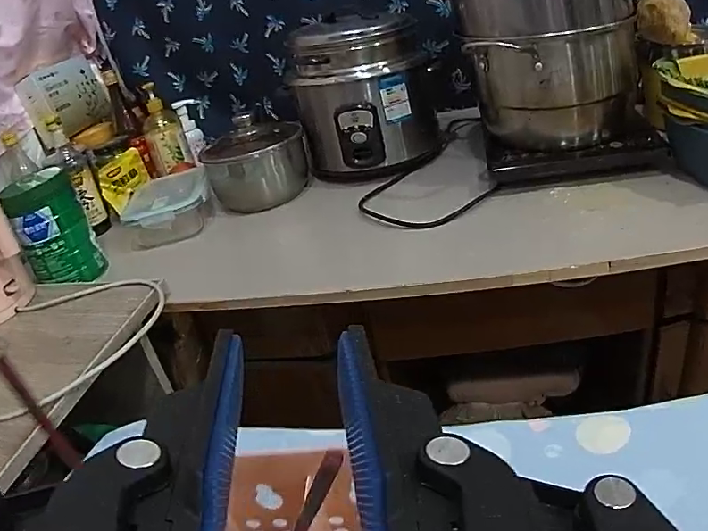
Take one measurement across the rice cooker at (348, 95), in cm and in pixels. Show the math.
Actual span ≈ 23.0 cm
Endpoints: (297, 104), (431, 83)
Span in pixels = √((431 − 297)² + (104 − 83)²) = 136 px
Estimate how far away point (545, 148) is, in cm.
74.1
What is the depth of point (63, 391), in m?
0.532
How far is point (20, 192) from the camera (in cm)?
77.4
